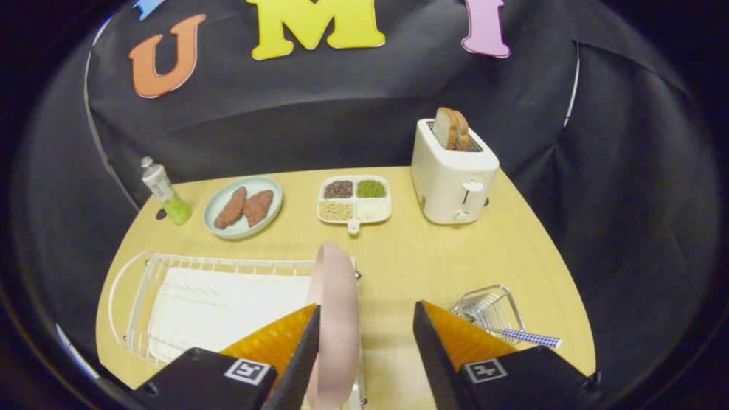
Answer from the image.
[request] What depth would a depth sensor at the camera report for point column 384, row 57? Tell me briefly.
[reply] About 49.9 cm from the camera.
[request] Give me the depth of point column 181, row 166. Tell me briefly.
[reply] 62.7 cm.
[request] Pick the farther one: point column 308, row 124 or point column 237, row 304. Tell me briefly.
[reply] It would be point column 308, row 124.
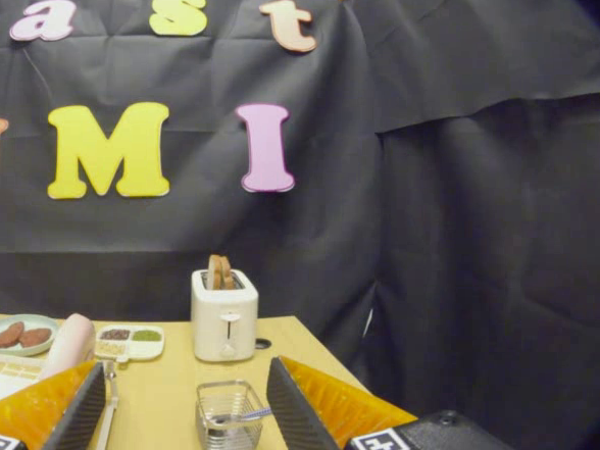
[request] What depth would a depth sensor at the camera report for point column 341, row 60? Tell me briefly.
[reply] About 105.6 cm from the camera.
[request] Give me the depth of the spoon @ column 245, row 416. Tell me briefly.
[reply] 31.1 cm.
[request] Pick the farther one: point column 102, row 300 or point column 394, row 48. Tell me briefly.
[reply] It would be point column 394, row 48.
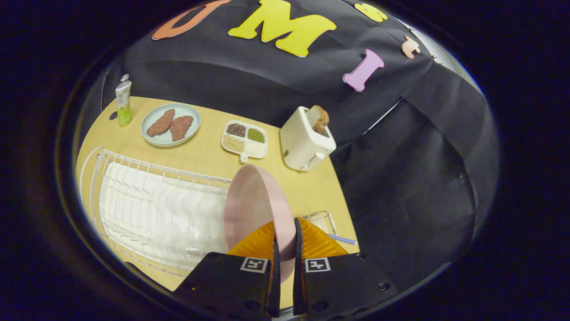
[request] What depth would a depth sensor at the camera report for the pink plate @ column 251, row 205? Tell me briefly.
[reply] About 21.6 cm from the camera.
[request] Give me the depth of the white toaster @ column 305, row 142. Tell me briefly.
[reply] 43.4 cm.
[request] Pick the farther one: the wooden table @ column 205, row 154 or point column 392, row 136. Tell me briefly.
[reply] It would be point column 392, row 136.
